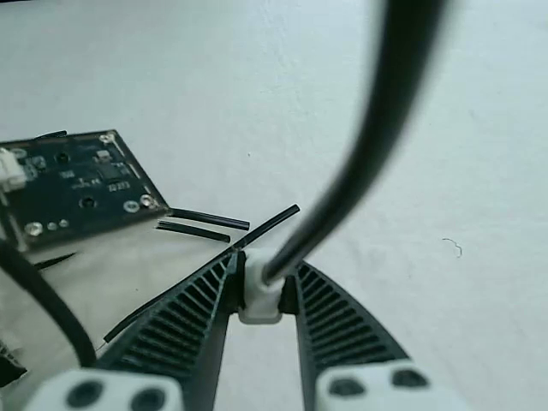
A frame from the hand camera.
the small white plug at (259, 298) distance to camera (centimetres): 12.5
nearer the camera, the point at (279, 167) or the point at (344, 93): point at (279, 167)
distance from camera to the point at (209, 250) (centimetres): 23.3
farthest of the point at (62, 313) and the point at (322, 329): point at (62, 313)
